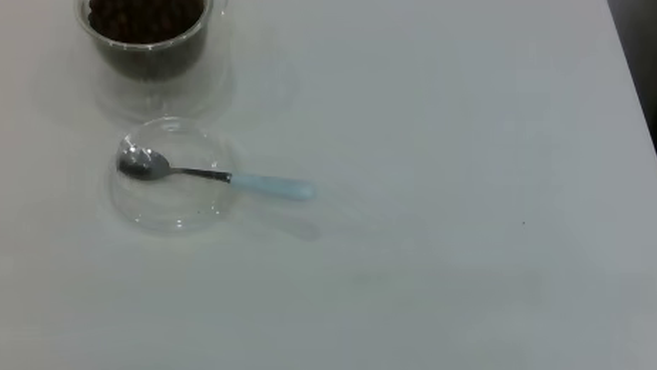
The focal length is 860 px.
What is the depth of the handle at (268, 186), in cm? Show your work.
Physical span ≈ 5.6 cm
Edge pixels: (231, 182), (314, 192)
Span in pixels = √((314 − 231)² + (192 − 182)²) = 84 px
Distance = focal length × physical span / span in pixels = 860 × 5.6 / 84 = 57.3 cm
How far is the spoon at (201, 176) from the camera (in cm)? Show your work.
Physical span ≈ 12.7 cm
Edge pixels: (118, 158), (305, 199)
Span in pixels = √((305 − 118)² + (199 − 158)²) = 191 px
Distance = focal length × physical span / span in pixels = 860 × 12.7 / 191 = 57.2 cm
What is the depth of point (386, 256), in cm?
54.7
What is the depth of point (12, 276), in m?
0.53
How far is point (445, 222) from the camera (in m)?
0.56
